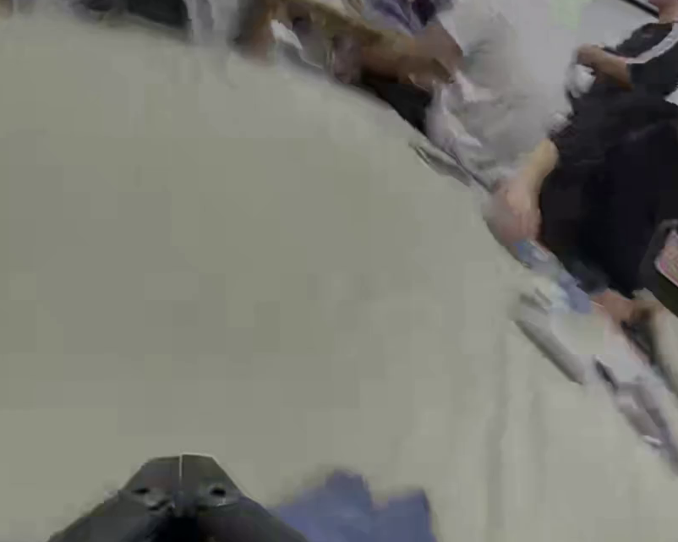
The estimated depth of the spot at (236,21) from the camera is 126.4 cm.
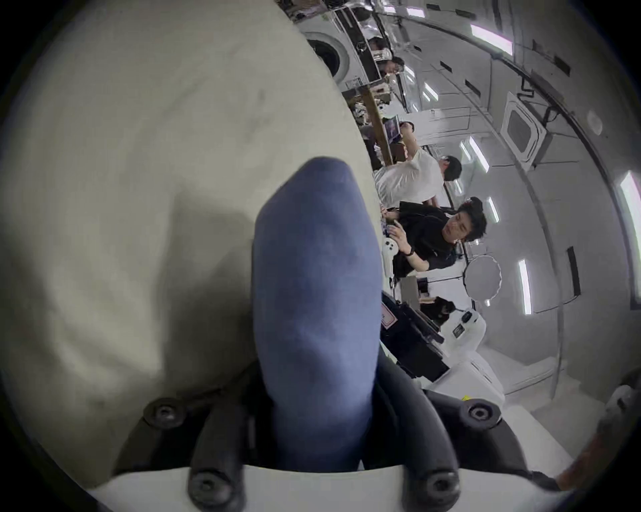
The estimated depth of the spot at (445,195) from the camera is 694.9 cm.
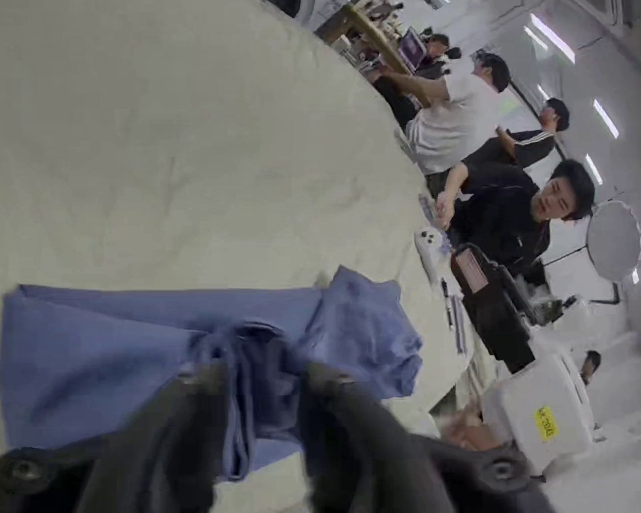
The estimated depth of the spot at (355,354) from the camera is 30.5 cm.
